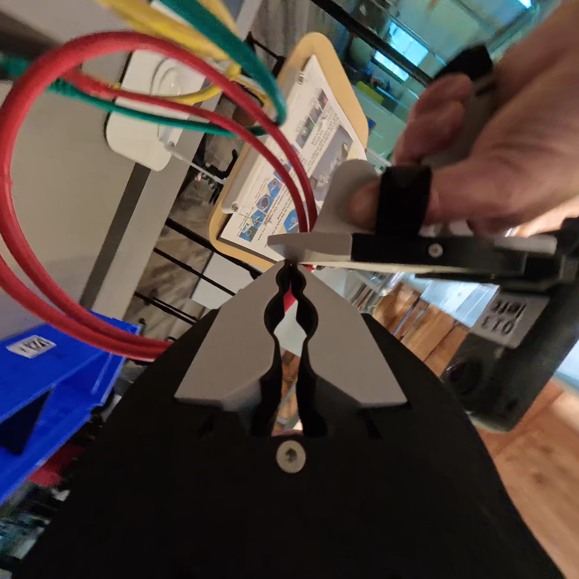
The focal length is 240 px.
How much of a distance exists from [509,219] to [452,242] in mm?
34

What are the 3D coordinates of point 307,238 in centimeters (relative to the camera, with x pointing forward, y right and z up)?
(13.4, 1.0, 2.8)

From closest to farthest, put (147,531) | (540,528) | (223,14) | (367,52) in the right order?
(147,531) → (223,14) → (540,528) → (367,52)

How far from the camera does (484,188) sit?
10.5 centimetres

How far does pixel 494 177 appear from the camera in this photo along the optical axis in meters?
0.10

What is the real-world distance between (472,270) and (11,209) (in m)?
0.19

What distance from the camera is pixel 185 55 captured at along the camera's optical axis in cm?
10.8

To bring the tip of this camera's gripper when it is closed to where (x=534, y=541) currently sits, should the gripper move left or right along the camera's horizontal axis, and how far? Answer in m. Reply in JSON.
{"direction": "right", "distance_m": 0.042}

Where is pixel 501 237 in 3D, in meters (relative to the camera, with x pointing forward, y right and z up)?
(0.114, 0.100, 0.024)

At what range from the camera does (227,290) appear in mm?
1639

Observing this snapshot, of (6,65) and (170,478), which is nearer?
(170,478)

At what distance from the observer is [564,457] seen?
170.0 cm

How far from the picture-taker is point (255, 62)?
0.09 meters

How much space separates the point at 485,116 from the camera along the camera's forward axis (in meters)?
0.12

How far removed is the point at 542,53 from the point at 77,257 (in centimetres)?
52.1

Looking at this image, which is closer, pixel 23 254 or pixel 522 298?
pixel 23 254

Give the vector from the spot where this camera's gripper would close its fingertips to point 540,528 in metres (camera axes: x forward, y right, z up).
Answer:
(1.477, 1.685, -1.620)

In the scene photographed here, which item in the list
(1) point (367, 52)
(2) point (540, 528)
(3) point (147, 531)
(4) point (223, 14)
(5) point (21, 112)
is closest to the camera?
(3) point (147, 531)

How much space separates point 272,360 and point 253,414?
0.02 m

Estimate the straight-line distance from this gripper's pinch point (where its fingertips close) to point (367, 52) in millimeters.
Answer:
6249

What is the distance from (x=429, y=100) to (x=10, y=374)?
0.48 m

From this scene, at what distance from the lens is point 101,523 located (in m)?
0.04

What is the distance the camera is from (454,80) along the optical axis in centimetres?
12.3

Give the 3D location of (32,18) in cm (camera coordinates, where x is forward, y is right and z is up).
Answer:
(19.5, -20.7, 21.8)

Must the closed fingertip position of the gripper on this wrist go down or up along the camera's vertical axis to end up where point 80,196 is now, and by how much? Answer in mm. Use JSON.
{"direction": "up", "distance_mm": 110}

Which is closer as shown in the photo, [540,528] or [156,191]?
[156,191]

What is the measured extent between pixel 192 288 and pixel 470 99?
16.993 feet
